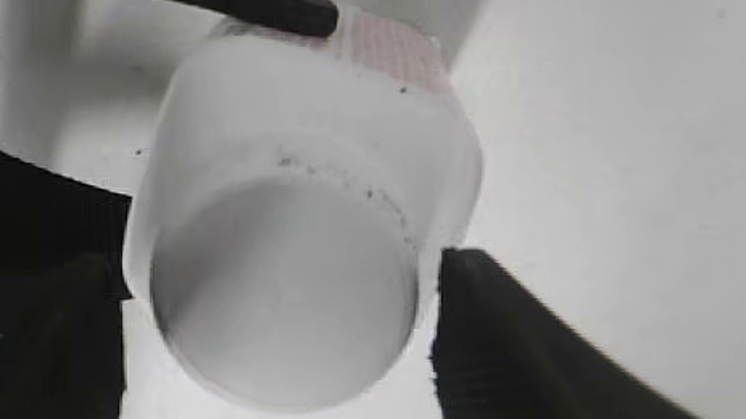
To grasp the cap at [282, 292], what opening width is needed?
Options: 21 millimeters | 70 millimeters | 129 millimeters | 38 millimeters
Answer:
38 millimeters
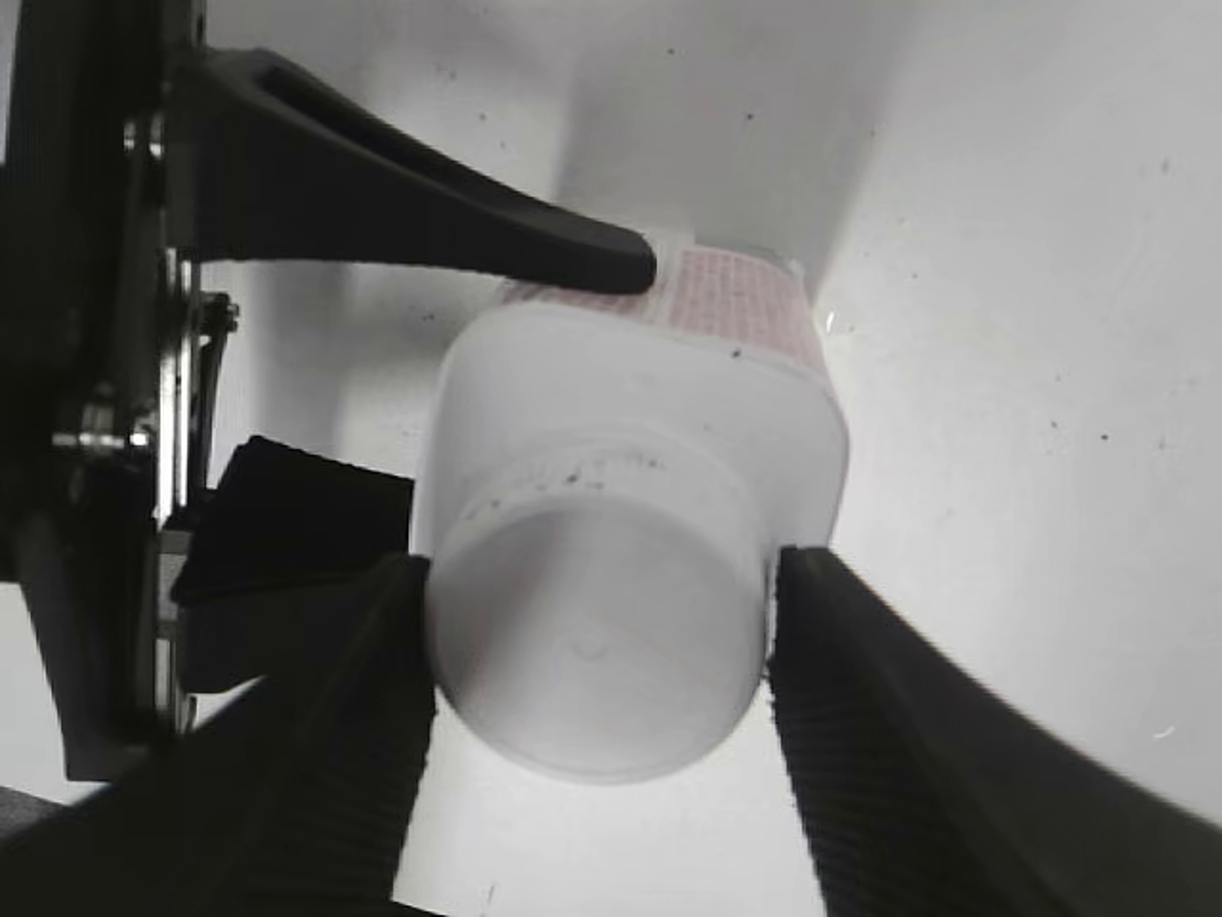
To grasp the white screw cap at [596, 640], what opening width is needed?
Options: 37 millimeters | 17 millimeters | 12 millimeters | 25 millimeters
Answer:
37 millimeters
